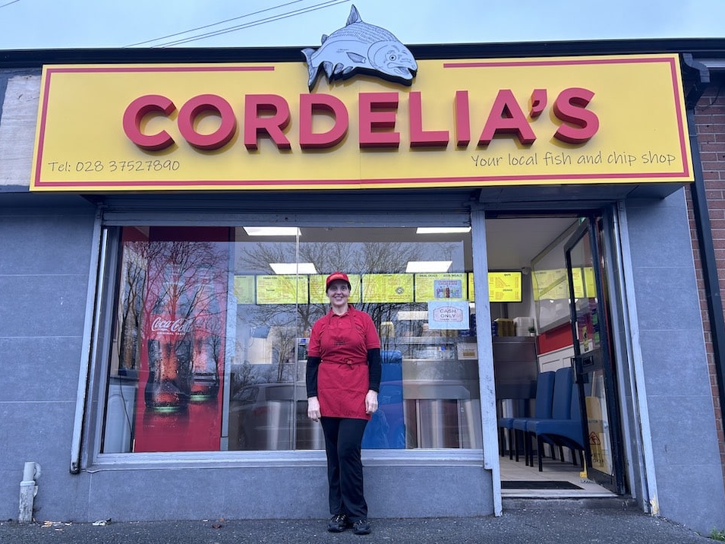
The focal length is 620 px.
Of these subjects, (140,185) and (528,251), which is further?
(528,251)

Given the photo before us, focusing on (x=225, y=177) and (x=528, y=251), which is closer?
(x=225, y=177)

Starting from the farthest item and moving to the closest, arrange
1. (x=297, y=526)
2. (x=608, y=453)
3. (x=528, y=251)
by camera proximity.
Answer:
1. (x=528, y=251)
2. (x=608, y=453)
3. (x=297, y=526)

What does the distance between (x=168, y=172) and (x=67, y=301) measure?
128 centimetres

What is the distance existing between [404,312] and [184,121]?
2.35 metres

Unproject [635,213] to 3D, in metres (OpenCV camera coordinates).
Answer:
(2.15, -0.46, 4.88)

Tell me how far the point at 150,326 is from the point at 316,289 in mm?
1426

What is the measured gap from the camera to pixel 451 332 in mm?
5138

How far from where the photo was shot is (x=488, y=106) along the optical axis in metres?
4.65

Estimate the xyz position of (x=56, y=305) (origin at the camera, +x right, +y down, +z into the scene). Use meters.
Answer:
(-2.35, 0.25, 4.75)

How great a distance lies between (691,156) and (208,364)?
4.11 meters

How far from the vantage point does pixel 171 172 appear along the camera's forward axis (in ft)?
15.0

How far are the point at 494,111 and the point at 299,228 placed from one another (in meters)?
1.81

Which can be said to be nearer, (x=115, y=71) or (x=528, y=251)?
(x=115, y=71)

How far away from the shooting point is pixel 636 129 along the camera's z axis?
4548 millimetres

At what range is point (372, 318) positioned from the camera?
17.4 ft

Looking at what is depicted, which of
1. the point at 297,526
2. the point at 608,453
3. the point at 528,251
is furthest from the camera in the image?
the point at 528,251

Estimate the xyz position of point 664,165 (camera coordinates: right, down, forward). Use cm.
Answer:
(218, -77, 445)

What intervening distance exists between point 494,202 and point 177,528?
3.34 m

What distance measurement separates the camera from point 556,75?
471 cm

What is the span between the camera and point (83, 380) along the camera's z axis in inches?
181

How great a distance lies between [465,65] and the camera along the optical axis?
474cm

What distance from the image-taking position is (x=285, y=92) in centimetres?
474
